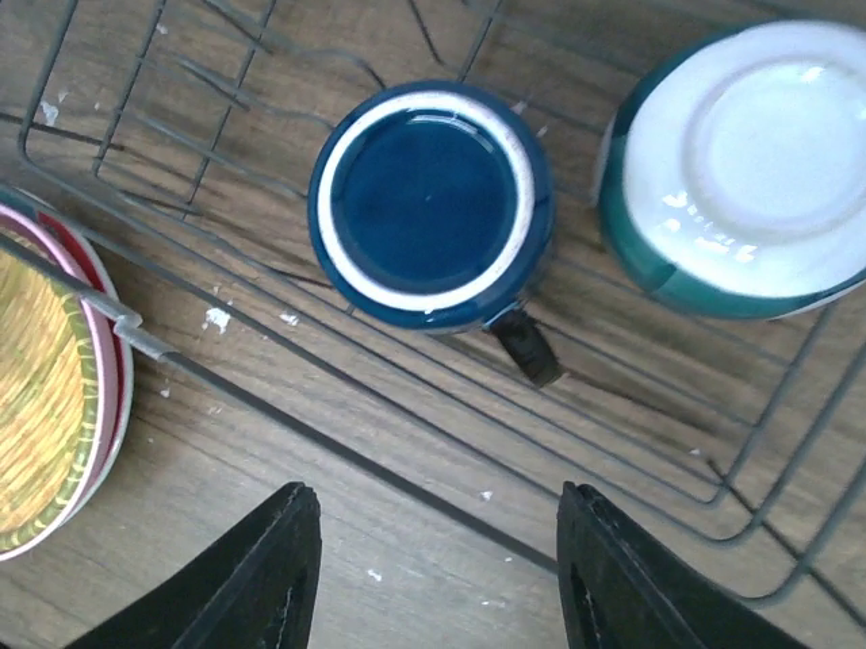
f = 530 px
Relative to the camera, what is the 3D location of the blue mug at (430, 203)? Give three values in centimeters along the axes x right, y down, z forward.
(0.0, -3.9, 17.0)
